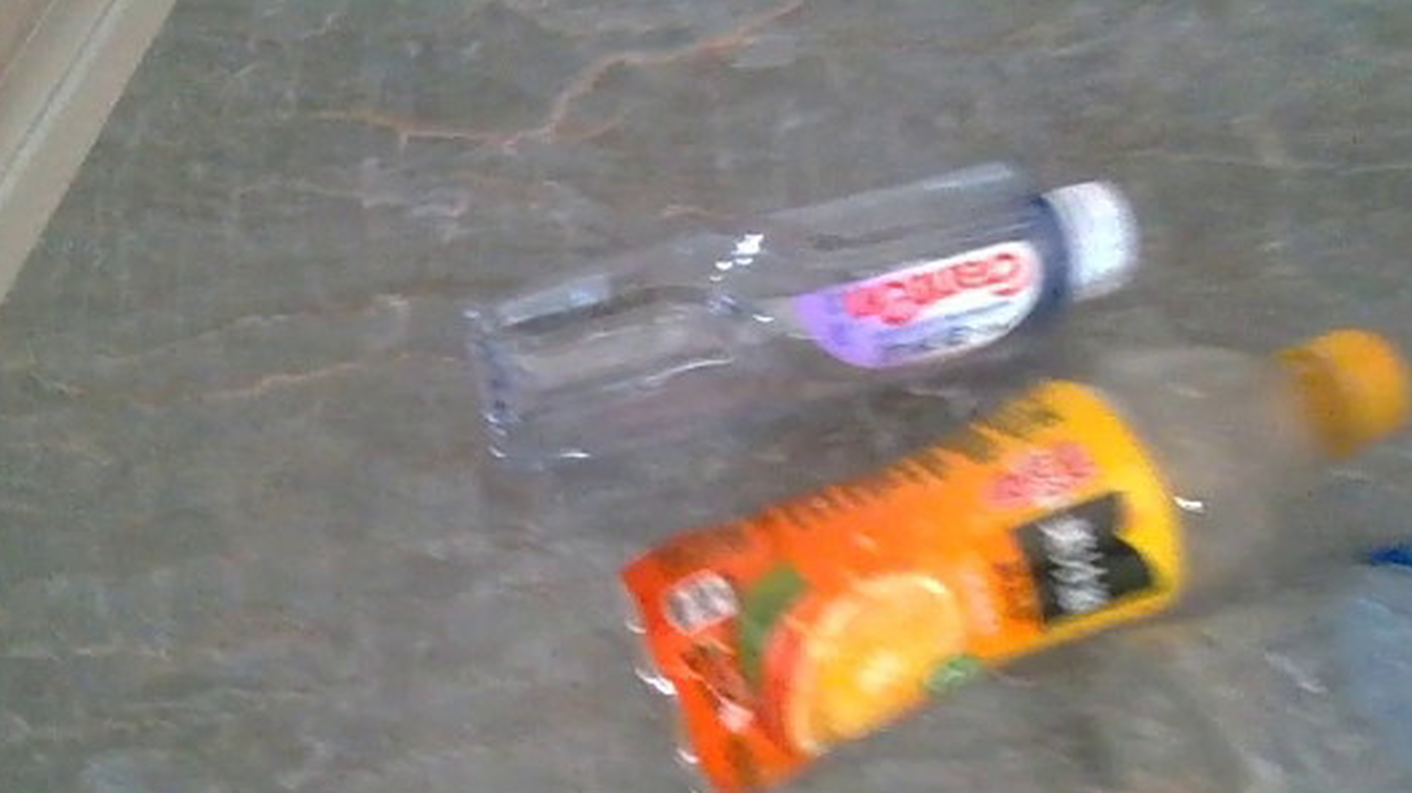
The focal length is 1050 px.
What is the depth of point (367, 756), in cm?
28.5
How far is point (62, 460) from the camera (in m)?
0.314
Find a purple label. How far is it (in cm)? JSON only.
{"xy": [884, 319], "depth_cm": 26.7}
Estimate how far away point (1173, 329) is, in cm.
31.8
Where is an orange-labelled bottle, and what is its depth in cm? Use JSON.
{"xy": [903, 594], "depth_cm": 23.5}
